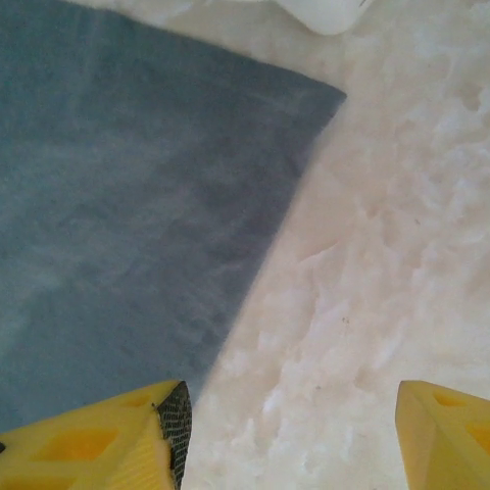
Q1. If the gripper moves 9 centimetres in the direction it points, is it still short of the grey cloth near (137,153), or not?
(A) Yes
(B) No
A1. (A) Yes

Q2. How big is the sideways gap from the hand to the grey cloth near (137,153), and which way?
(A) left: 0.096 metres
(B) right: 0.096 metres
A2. (A) left: 0.096 metres

